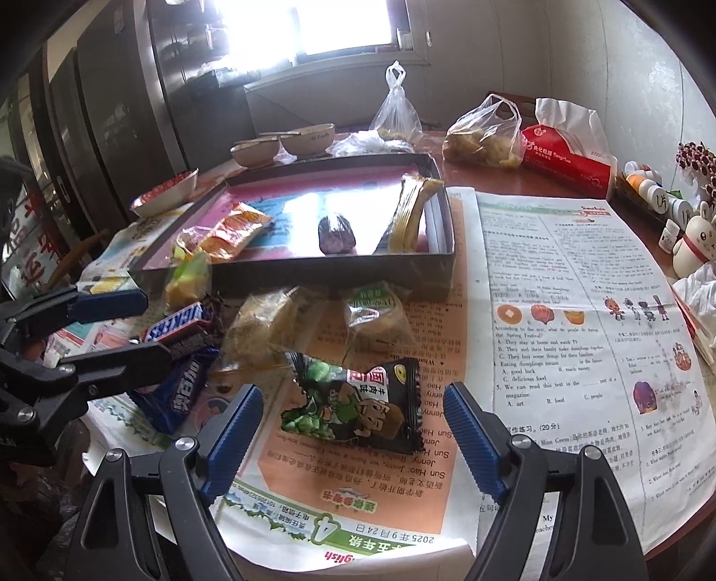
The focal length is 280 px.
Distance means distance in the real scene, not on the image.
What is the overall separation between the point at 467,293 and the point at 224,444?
173 millimetres

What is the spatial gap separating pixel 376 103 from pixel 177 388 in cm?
138.7

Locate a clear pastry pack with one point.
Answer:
[269,331]

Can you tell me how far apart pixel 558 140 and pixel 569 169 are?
0.06 meters

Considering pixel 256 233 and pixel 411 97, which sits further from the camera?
pixel 411 97

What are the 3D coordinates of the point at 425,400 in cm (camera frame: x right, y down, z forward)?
(3.7, 4.6, 13.7)

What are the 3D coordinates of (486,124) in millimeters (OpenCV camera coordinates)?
(216, -310, 334)

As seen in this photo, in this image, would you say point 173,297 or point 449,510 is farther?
point 173,297

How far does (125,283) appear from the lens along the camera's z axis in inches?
10.71

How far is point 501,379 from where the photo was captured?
0.14 meters

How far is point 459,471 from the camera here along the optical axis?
108mm

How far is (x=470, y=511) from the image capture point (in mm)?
93

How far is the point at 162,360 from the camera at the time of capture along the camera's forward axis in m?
0.09

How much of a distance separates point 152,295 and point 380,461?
0.27 metres

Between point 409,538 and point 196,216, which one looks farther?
point 196,216

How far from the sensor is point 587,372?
0.410 feet

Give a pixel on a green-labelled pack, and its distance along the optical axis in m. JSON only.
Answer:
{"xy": [374, 317], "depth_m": 0.146}

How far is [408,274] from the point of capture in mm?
165

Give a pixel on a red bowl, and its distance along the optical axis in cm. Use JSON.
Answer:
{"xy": [166, 192], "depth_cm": 38.6}

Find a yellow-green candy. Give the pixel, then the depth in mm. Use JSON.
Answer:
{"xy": [188, 286], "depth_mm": 167}

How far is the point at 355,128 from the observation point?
111.6cm
